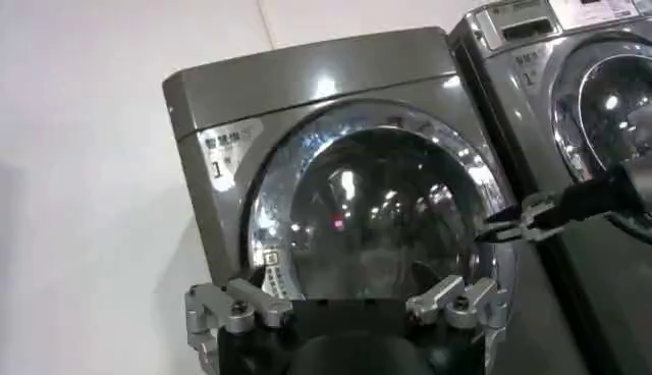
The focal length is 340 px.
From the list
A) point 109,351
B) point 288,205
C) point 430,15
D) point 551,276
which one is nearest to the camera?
point 288,205

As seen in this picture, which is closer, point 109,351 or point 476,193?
point 476,193

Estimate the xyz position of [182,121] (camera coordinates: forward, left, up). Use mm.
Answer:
(630, 265, 124)

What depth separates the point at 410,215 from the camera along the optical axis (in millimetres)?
699

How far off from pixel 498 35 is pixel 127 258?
1353 mm

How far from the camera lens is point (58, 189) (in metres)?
1.215

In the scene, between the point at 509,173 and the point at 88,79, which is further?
the point at 88,79

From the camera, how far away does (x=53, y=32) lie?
1.372 m

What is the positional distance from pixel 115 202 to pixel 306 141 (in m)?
0.979

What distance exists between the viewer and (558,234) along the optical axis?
75.2 centimetres

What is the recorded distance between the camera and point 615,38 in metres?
0.863

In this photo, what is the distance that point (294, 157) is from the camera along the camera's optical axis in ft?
1.987

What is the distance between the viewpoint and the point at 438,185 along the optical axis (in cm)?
70.6

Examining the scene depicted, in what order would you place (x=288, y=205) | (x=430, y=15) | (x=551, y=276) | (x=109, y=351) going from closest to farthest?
1. (x=288, y=205)
2. (x=551, y=276)
3. (x=109, y=351)
4. (x=430, y=15)

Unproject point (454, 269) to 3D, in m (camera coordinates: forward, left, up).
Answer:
(0.691, -0.271, -0.168)

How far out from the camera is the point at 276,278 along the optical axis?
552mm

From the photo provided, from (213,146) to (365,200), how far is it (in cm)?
31.0

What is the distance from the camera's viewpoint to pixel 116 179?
4.146 feet

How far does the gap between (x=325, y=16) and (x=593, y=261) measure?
4.904 feet

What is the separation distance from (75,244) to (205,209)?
0.885 meters

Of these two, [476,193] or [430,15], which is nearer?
[476,193]

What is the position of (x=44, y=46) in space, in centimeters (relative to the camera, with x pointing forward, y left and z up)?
(134.9, 112.8, 57.1)

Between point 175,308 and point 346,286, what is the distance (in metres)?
0.815
